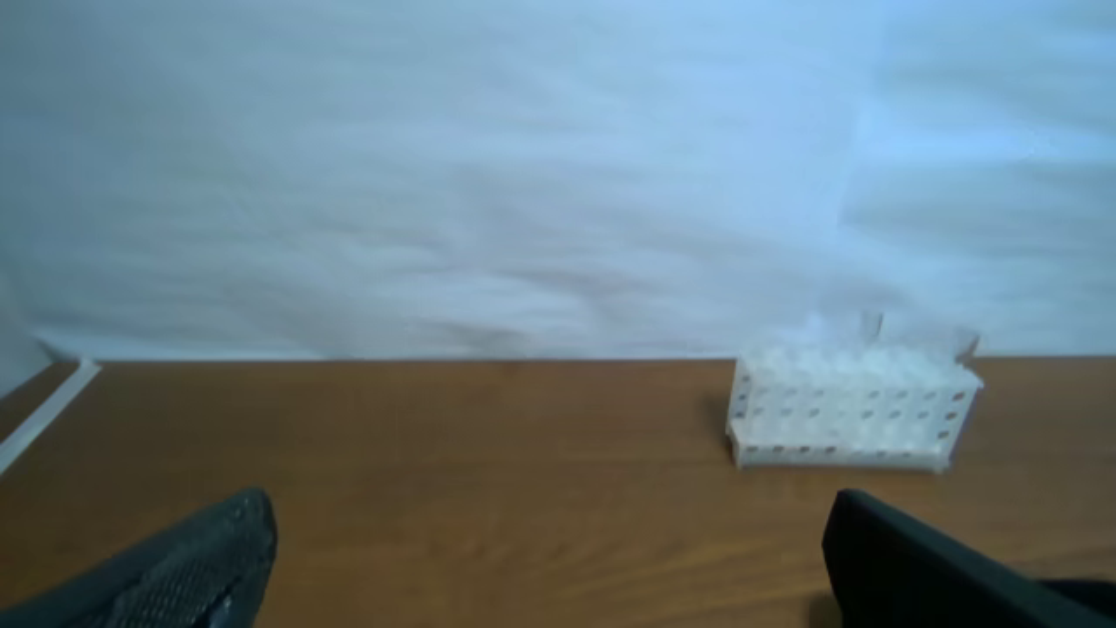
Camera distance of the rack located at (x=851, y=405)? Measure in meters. 0.459 m
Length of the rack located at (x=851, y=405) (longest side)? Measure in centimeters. 18.6 cm
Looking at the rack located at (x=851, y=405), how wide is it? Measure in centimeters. 9.9 cm
